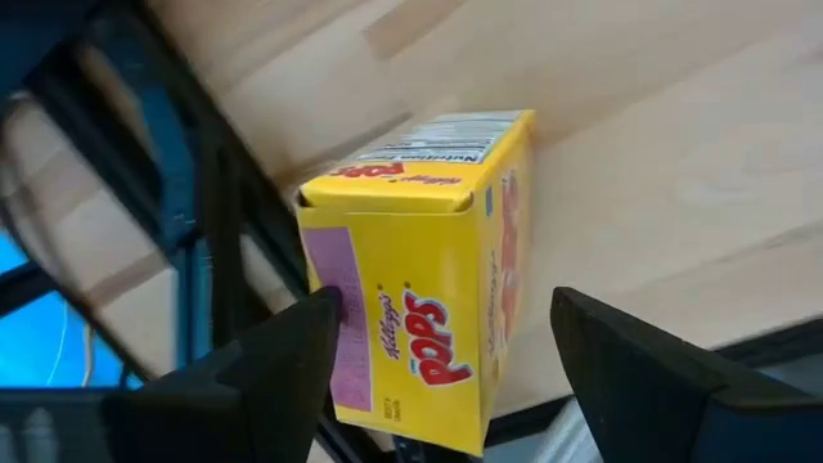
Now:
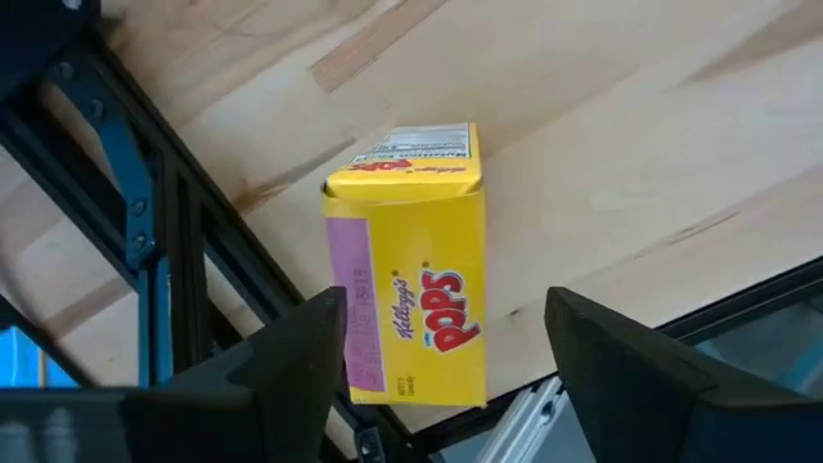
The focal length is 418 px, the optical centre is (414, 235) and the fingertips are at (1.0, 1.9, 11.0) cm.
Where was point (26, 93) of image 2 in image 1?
[62, 53]
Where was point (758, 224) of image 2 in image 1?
out of view
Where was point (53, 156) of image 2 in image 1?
[90, 123]
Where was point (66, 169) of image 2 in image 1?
[103, 137]
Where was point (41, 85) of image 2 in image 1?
[78, 45]
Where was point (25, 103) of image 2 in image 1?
[62, 64]
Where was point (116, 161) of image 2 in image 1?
[155, 131]
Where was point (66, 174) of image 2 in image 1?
[103, 142]
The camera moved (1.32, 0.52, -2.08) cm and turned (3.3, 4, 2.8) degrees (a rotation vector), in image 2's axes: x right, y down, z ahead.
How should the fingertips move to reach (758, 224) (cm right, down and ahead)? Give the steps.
In image 1: out of view, so can't triangulate
Depth by eye ≈ 22.8 cm
Right of the camera ≈ 19.0 cm
Down from the camera ≈ -0.6 cm
Offset = (right, down, depth) − fingertips = (19.0, -0.6, 22.8) − (1.0, 1.9, 11.0) = (18.0, -2.5, 11.8) cm
Is that point where the fingertips would close? no
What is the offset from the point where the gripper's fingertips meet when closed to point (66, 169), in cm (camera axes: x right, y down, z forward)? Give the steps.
In image 1: (103, 137)
Lens distortion: small, but the parallax is too slight for a reliable depth
Depth by eye ≈ 20.7 cm
Right of the camera ≈ -17.5 cm
Down from the camera ≈ -3.3 cm
Offset = (right, down, depth) − fingertips = (-17.5, -3.3, 20.7) − (1.0, 1.9, 11.0) = (-18.5, -5.2, 9.7) cm
Is that point where the fingertips would close? no
